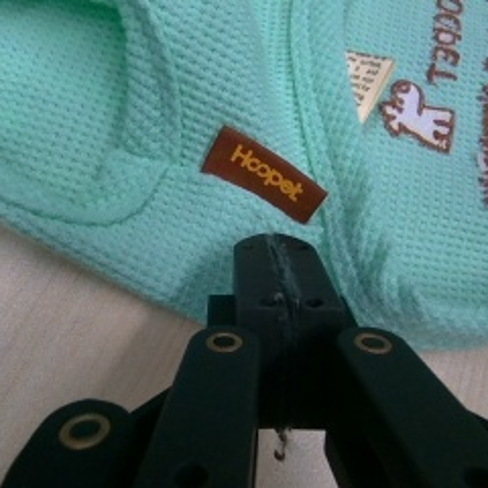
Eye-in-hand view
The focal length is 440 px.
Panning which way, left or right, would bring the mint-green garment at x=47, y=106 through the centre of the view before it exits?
left
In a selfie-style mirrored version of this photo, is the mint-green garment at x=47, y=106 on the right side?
yes
